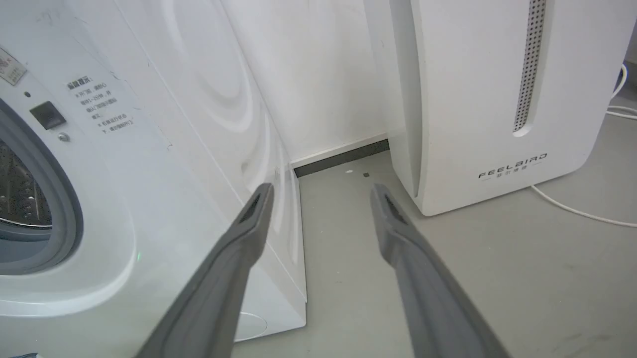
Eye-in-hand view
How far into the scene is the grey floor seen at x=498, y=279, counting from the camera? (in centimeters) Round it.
around 43 centimeters
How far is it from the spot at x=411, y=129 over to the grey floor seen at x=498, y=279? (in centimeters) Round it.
around 32 centimeters
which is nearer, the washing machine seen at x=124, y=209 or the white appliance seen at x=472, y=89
the washing machine
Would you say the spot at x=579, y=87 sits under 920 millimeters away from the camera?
yes
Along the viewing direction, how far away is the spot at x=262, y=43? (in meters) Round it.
around 0.63 meters
